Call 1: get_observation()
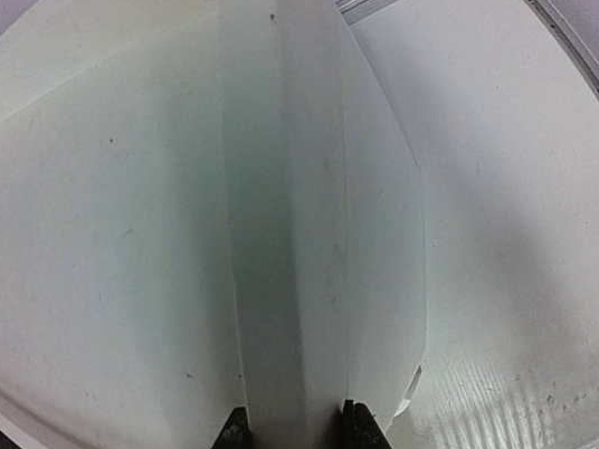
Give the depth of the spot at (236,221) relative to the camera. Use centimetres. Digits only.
6.8
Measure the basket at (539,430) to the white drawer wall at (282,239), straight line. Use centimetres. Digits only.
32.5
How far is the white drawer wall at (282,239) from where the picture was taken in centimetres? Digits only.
6.6
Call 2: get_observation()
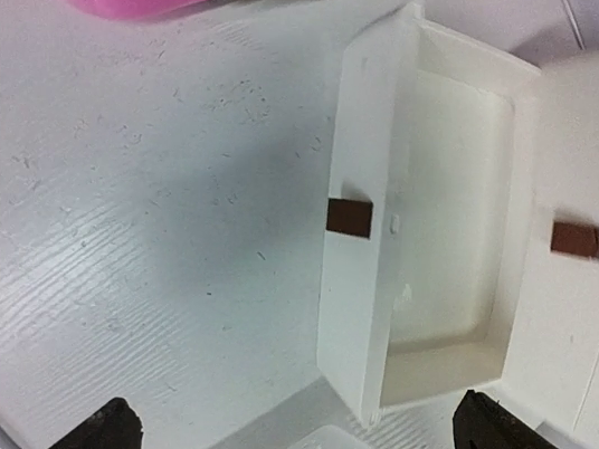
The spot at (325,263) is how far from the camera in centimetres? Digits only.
26.9
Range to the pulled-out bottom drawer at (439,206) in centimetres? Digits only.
29.1
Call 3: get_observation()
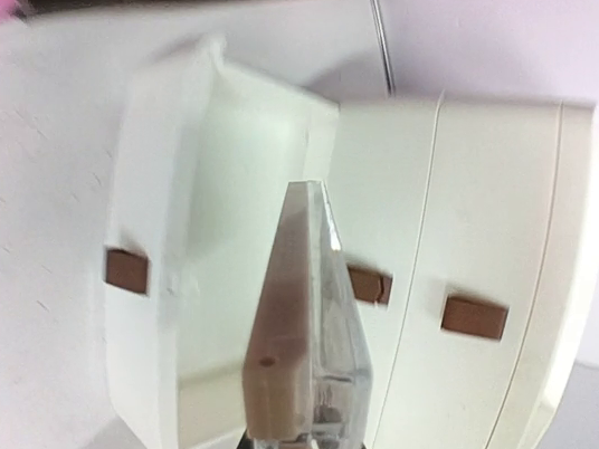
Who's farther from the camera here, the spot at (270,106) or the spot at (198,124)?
spot at (270,106)
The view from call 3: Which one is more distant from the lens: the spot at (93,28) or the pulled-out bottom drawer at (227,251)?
pulled-out bottom drawer at (227,251)
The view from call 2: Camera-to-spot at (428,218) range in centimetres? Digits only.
28.9
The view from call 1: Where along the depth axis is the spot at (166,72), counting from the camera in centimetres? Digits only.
13.2
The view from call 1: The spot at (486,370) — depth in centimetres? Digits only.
27.8
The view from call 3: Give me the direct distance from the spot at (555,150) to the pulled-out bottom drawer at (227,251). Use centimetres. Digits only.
24.1
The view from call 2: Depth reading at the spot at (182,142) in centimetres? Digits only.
23.2
